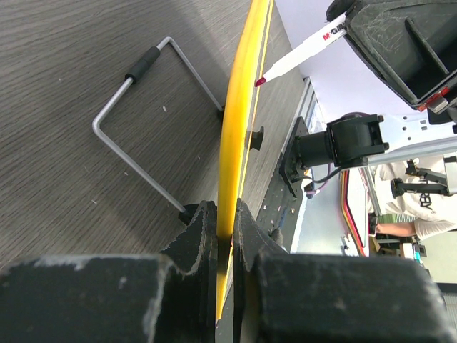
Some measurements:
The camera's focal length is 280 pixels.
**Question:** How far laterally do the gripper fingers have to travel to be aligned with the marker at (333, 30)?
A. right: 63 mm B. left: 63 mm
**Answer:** A

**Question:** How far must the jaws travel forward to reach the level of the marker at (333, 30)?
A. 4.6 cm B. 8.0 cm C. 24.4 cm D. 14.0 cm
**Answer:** B

